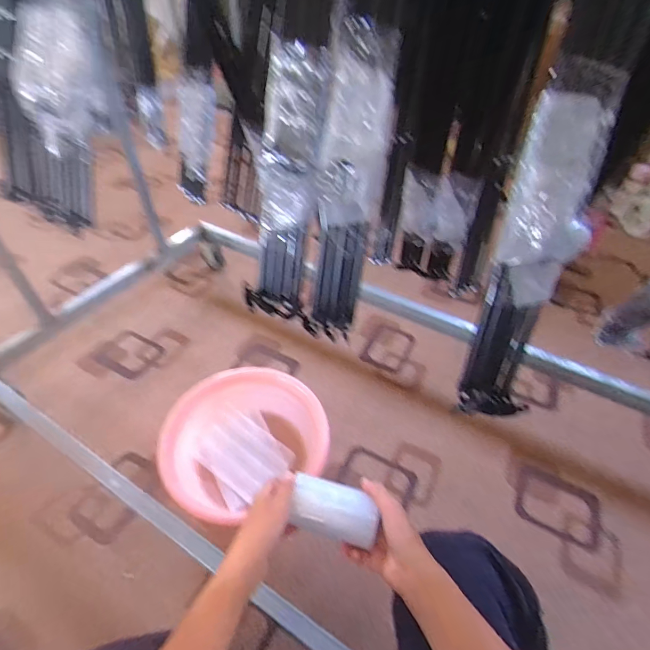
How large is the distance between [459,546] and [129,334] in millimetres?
1135

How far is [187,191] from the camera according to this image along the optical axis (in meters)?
0.976

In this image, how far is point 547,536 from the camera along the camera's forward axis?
2.730ft

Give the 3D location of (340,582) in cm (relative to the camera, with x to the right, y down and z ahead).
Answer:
(3.0, 49.9, 74.8)

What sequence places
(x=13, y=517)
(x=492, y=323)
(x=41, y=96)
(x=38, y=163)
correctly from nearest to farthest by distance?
(x=492, y=323) → (x=41, y=96) → (x=38, y=163) → (x=13, y=517)

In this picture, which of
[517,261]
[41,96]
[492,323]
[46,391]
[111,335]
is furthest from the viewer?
[111,335]

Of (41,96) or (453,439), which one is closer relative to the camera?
(41,96)

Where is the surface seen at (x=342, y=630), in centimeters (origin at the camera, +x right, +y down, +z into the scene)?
(3.3, 57.6, 72.9)

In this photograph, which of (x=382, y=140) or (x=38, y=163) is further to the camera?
(x=38, y=163)

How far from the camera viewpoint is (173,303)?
1322mm

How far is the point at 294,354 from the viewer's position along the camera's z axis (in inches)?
46.68

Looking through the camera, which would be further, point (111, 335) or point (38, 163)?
point (111, 335)

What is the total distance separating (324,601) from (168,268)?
120.8 centimetres

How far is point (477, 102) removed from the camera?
18.94 inches

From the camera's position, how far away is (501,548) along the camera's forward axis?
845 millimetres

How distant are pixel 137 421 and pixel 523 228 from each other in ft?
3.329

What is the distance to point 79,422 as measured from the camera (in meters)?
0.973

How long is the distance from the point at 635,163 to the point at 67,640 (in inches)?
97.80

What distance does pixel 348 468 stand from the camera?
934 millimetres

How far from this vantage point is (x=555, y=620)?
0.725m

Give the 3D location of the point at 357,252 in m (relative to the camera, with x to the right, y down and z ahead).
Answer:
(0.033, -0.074, 0.397)

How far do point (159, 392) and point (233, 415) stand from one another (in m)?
0.270

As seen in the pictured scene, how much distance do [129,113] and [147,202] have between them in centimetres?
152.6
